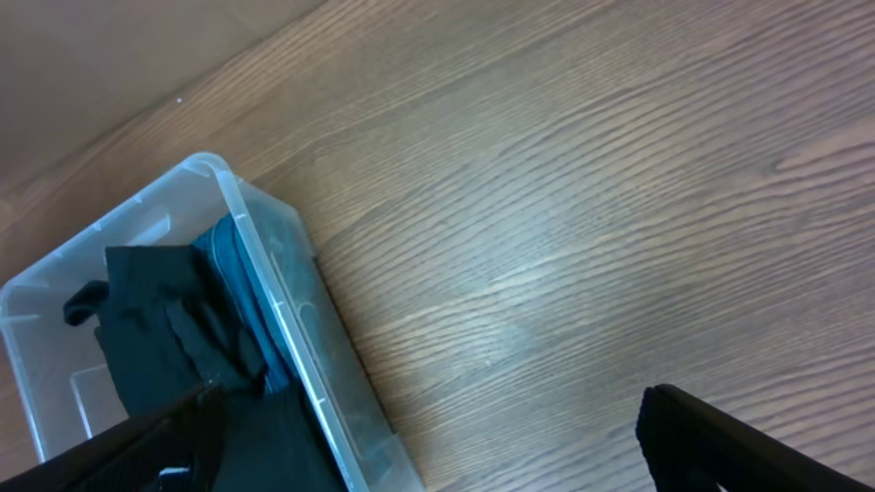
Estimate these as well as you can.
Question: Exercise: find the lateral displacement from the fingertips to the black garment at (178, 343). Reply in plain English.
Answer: Lining my fingers up with the black garment at (178, 343) takes a sideways move of 23.1cm left.

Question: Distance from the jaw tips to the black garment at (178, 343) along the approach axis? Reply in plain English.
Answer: In the gripper's forward direction, the gap from the tips to the black garment at (178, 343) measures 24.9cm.

